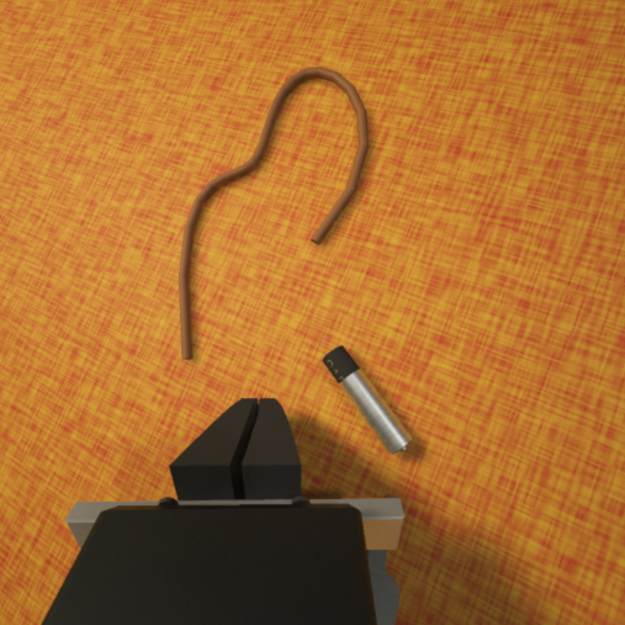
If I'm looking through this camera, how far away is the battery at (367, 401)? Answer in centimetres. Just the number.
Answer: 13
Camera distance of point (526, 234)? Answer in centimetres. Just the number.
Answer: 14
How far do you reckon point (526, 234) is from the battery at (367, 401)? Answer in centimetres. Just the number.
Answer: 9
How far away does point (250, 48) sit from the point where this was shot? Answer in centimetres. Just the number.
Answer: 19
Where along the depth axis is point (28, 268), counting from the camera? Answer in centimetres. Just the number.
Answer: 20
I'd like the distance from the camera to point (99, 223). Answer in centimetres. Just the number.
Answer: 19
